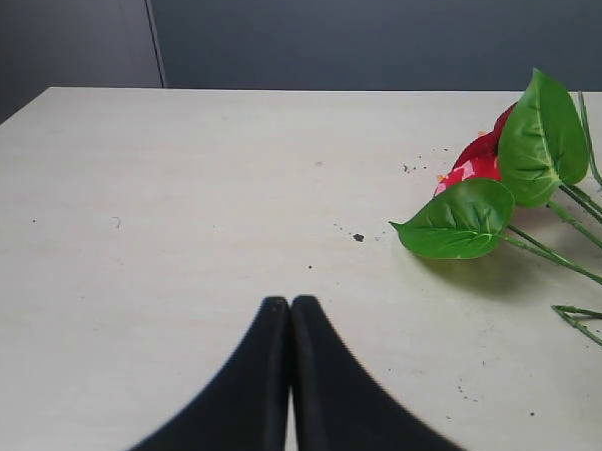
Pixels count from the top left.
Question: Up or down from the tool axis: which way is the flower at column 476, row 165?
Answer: You'd move down.

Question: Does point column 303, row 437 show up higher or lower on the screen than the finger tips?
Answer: In the photo, point column 303, row 437 appears lower than the finger tips.

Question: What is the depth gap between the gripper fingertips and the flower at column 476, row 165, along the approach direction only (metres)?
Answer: That'd be 0.265 metres.

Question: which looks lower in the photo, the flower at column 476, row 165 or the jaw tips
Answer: The jaw tips are lower in the photo.

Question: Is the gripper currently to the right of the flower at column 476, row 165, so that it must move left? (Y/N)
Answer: N

